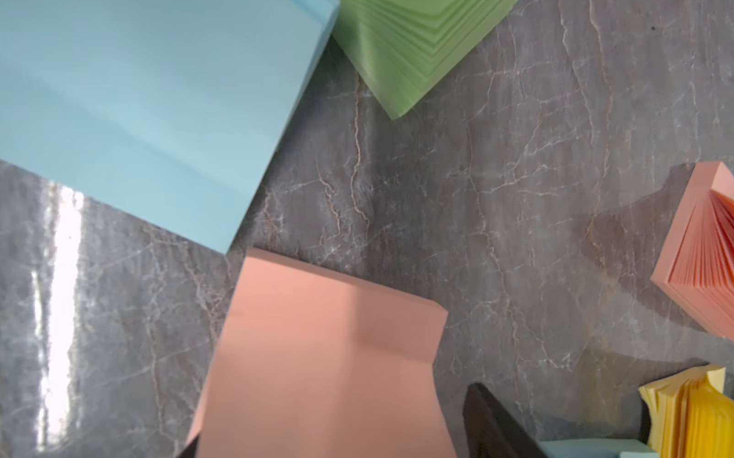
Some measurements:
Operator: I want to know how far the surface at [147, 40] is from the camera. Round it. Say it as you would aloud.
Robot: seven centimetres
Operator: distance camera the surface at [117, 371]
Round it. Say it as you would aloud.
Robot: ten centimetres
Operator: what depth is the surface at [424, 204] at
Round it. Say it as you would aloud.
Robot: thirteen centimetres
Operator: I'd like the distance from the camera to the surface at [690, 337]. Round it. Say it as you would aloud.
Robot: twenty-two centimetres
Operator: How far is it from the surface at [690, 337] over to the surface at [117, 371]? Round it. Say it as you would aloud.
Robot: thirty-two centimetres
Operator: The surface at [267, 432]: less than 10 centimetres from camera?
Robot: yep
Operator: Find the distance between the surface at [184, 222] and the camera. Round it. Say it as you would aloud.
Robot: nine centimetres
Operator: What's the distance to the surface at [160, 58] from the camera position? Round it. Say it as you would aloud.
Robot: seven centimetres
